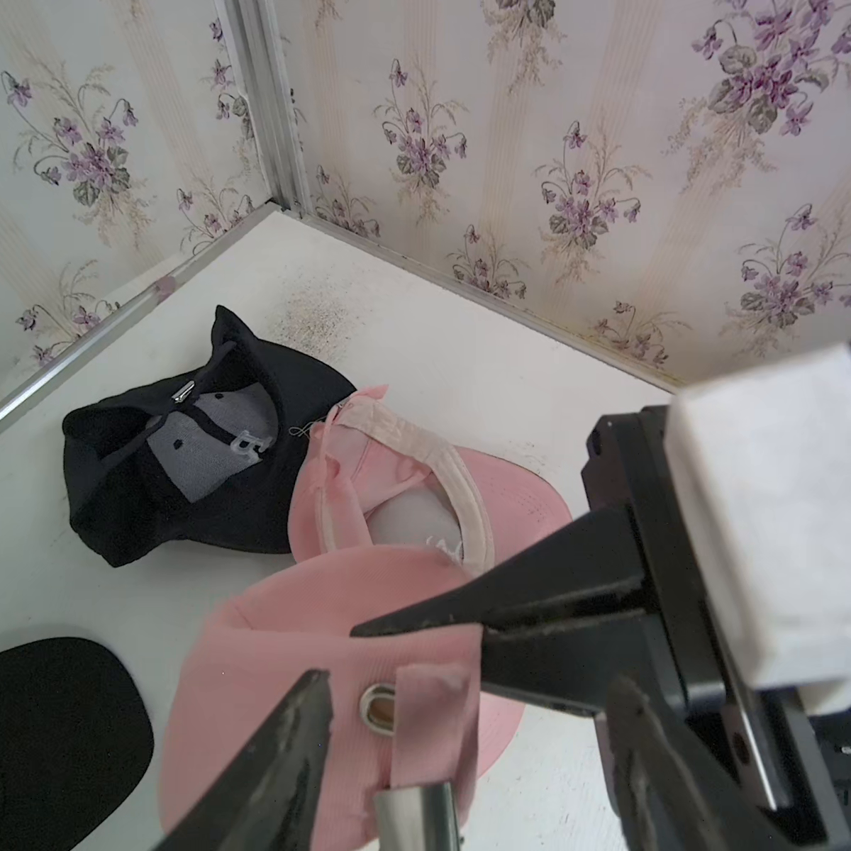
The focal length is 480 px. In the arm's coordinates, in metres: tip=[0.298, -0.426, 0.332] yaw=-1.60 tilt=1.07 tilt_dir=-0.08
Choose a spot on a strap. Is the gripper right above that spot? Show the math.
Strap: at (438, 722)
Going straight down, the gripper lands at: (466, 701)
Offset right in the image ≈ -0.006 m
Offset up in the image ≈ -0.003 m
Image right, in the arm's axes = (cos(yaw), sin(yaw)) = (cos(-1.60), sin(-1.60)) = (-0.029, -1.000)
Image up, in the arm's axes = (-sin(yaw), cos(yaw)) = (1.000, -0.029)
Move = offset right × image right + offset up × image up = -0.006 × (-0.029, -1.000) + (-0.003) × (1.000, -0.029) = (-0.003, 0.006) m
New position = tip + move = (0.298, -0.426) + (-0.003, 0.006) = (0.295, -0.420) m
Length of the move = √((-0.003)² + 0.006²) = 0.007 m
Lined up (within 0.02 m)? 0.007 < 0.02, so yes
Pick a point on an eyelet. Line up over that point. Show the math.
Eyelet: at (380, 704)
Going straight down, the gripper lands at: (466, 701)
Offset right in the image ≈ -0.020 m
Offset up in the image ≈ 0.000 m
Image right, in the arm's axes = (cos(yaw), sin(yaw)) = (cos(-1.60), sin(-1.60)) = (-0.029, -1.000)
Image up, in the arm's axes = (-sin(yaw), cos(yaw)) = (1.000, -0.029)
Move = offset right × image right + offset up × image up = -0.020 × (-0.029, -1.000) + 0.000 × (1.000, -0.029) = (0.001, 0.020) m
New position = tip + move = (0.298, -0.426) + (0.001, 0.020) = (0.299, -0.406) m
Length of the move = √(0.001² + 0.020²) = 0.02002 m
Lined up before the move (within 0.02 m)? 0.02002 ≥ 0.02, so no
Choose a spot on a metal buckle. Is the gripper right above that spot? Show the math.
Metal buckle: at (417, 814)
Going straight down, the gripper lands at: (466, 701)
Offset right in the image ≈ -0.010 m
Offset up in the image ≈ -0.019 m
Image right, in the arm's axes = (cos(yaw), sin(yaw)) = (cos(-1.60), sin(-1.60)) = (-0.029, -1.000)
Image up, in the arm's axes = (-sin(yaw), cos(yaw)) = (1.000, -0.029)
Move = offset right × image right + offset up × image up = -0.010 × (-0.029, -1.000) + (-0.019) × (1.000, -0.029) = (-0.019, 0.011) m
New position = tip + move = (0.298, -0.426) + (-0.019, 0.011) = (0.279, -0.415) m
Length of the move = √((-0.019)² + 0.011²) = 0.022 m
Lined up (within 0.02 m)? 0.022 ≥ 0.02, so no
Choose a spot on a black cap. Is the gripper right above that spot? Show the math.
Black cap: at (133, 479)
Going straight down, the gripper lands at: (466, 701)
Offset right in the image ≈ -0.270 m
Offset up in the image ≈ 0.184 m
Image right, in the arm's axes = (cos(yaw), sin(yaw)) = (cos(-1.60), sin(-1.60)) = (-0.029, -1.000)
Image up, in the arm's axes = (-sin(yaw), cos(yaw)) = (1.000, -0.029)
Move = offset right × image right + offset up × image up = -0.270 × (-0.029, -1.000) + 0.184 × (1.000, -0.029) = (0.192, 0.265) m
New position = tip + move = (0.298, -0.426) + (0.192, 0.265) = (0.490, -0.161) m
Length of the move = √(0.192² + 0.265²) = 0.327 m
Lined up (within 0.02 m)? 0.327 ≥ 0.02, so no
